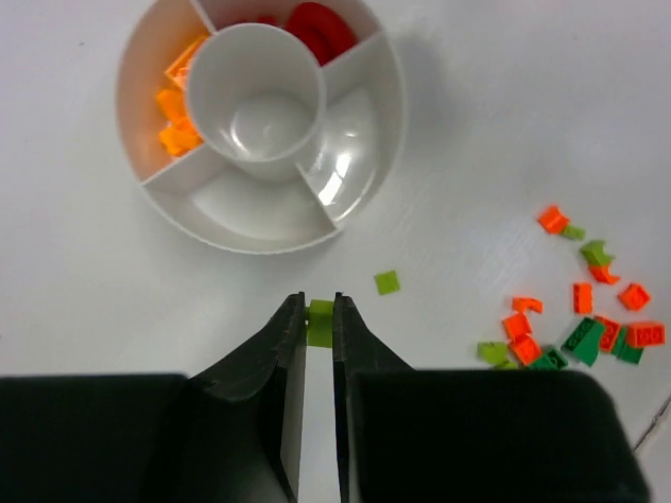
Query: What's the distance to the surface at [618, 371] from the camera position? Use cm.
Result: 32.7 cm from the camera.
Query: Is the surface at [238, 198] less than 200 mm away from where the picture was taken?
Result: No.
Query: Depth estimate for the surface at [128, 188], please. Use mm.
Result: Maybe 300 mm.
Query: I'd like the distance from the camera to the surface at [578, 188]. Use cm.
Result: About 31.5 cm from the camera.
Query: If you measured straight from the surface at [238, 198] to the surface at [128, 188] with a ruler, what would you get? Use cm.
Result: About 8.4 cm, straight-line.
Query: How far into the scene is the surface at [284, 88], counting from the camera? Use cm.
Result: 26.3 cm from the camera.
